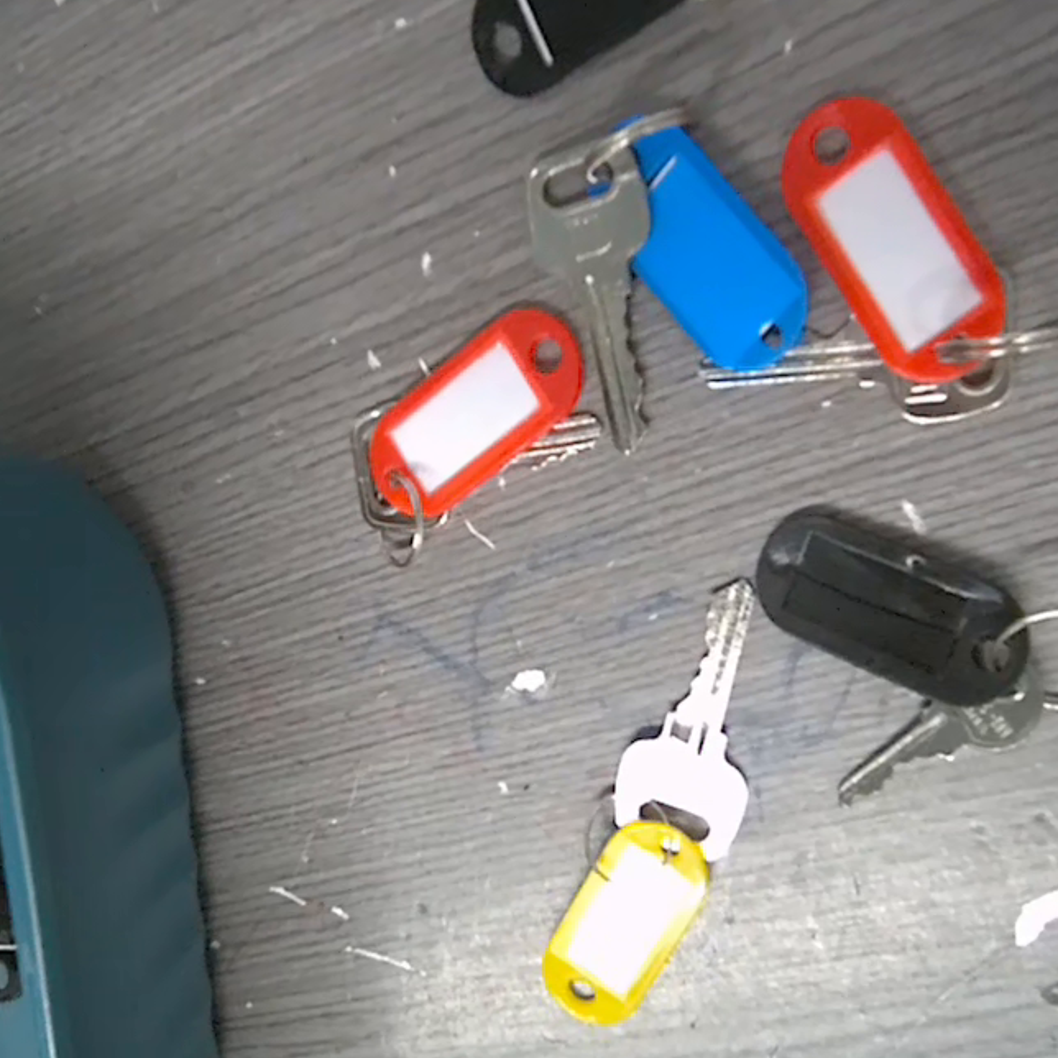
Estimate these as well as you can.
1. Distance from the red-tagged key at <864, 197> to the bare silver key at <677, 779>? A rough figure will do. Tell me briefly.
Straight-line distance, the bare silver key at <677, 779> to the red-tagged key at <864, 197>: 11 cm.
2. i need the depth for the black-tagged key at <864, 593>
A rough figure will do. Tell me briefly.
From the viewpoint of this photo, the black-tagged key at <864, 593> is 20 cm away.
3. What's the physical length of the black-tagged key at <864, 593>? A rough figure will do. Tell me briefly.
The physical length of the black-tagged key at <864, 593> comes to roughly 5 cm.
